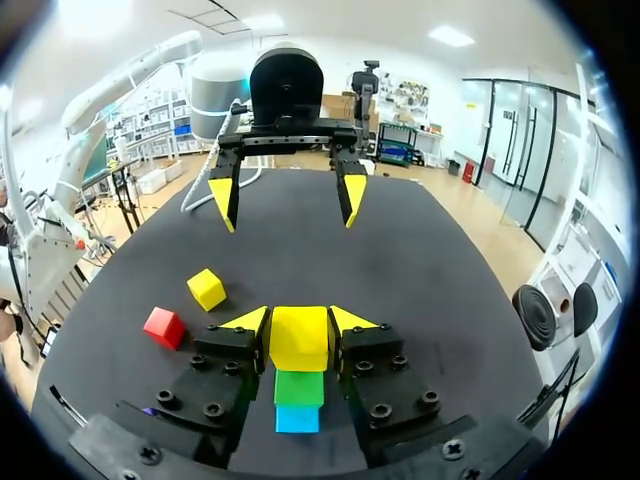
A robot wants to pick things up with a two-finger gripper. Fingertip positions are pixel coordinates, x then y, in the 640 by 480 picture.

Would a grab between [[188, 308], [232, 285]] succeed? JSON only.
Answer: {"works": true}

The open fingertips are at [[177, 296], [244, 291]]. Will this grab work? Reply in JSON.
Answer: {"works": true}

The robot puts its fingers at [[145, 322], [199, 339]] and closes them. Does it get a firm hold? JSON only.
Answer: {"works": true}

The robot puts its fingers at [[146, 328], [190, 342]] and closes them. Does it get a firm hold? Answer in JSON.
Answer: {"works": true}

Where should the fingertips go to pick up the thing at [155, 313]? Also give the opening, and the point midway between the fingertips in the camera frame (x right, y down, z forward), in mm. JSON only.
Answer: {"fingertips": [[142, 339], [198, 331]], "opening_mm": 71, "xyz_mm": [-142, 108, 165]}

